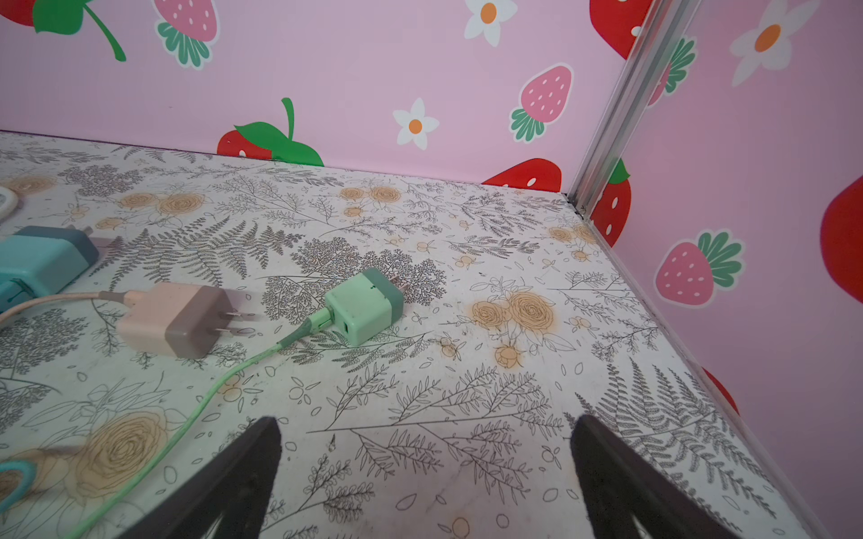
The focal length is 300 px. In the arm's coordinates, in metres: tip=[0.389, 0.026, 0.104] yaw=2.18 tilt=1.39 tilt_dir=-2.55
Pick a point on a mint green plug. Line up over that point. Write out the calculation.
Mint green plug: at (366, 302)
Where the gripper would land: (404, 531)
Offset right in the image ~ -0.038 m
Offset up in the image ~ 0.114 m
Image right, in the arm's axes = (cos(yaw), sin(yaw)) = (cos(2.18), sin(2.18)) = (-0.572, 0.820)
Image up, in the arm's axes = (-sin(yaw), cos(yaw)) = (-0.820, -0.572)
Move = offset right * image right + offset up * image up = -0.038 * (-0.572, 0.820) + 0.114 * (-0.820, -0.572) = (-0.072, -0.096) m
Target = tip + move = (0.389, 0.026) + (-0.072, -0.096) = (0.317, -0.070) m
Length of the move = sqrt((-0.072)**2 + (-0.096)**2) = 0.120 m
Lined up before the move (within 0.02 m)? 0.120 >= 0.02, so no
